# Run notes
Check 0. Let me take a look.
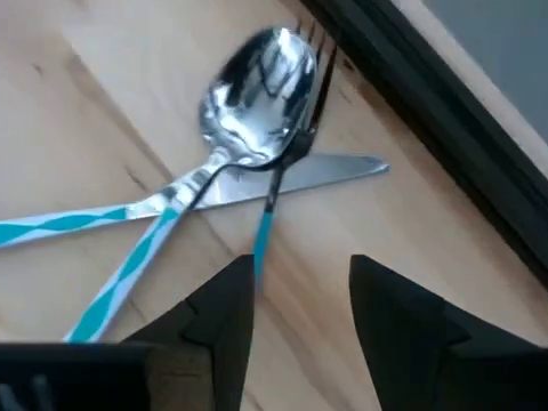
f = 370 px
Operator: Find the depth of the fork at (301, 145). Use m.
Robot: 0.151 meters
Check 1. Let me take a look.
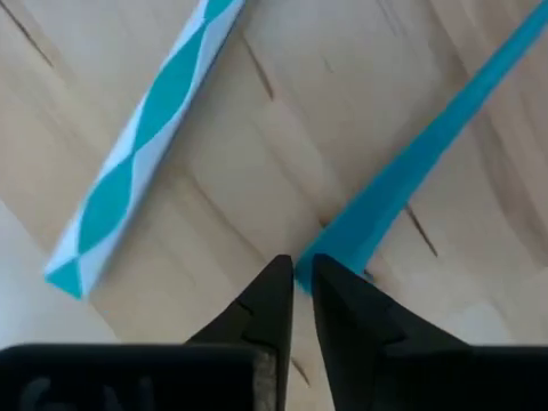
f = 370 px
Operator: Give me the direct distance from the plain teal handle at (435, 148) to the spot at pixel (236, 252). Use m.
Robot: 0.055 meters
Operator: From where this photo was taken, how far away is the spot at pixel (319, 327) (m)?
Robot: 0.098 meters
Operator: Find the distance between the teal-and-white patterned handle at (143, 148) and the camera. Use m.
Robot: 0.084 meters
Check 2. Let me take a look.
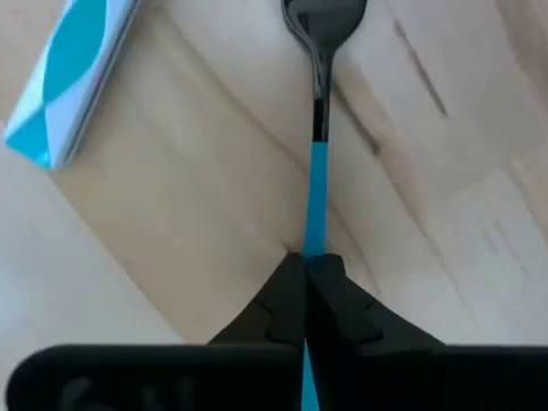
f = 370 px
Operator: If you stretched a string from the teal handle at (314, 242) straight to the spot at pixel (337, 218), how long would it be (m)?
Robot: 0.009 meters
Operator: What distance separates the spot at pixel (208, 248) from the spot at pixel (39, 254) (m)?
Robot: 0.045 meters
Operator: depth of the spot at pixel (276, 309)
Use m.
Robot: 0.070 meters
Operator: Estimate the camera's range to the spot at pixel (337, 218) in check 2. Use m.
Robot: 0.095 meters
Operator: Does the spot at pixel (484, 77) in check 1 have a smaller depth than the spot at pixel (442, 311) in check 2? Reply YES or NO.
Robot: YES
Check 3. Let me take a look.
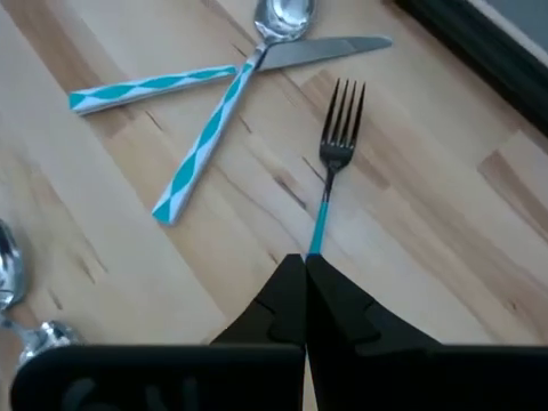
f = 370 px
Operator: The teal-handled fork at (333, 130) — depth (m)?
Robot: 0.244 meters
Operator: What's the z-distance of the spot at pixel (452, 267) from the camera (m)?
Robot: 0.217 meters
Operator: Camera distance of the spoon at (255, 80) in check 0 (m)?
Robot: 0.136 meters
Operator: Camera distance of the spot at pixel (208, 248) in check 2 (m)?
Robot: 0.097 meters
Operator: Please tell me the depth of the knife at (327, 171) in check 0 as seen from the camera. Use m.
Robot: 0.152 meters
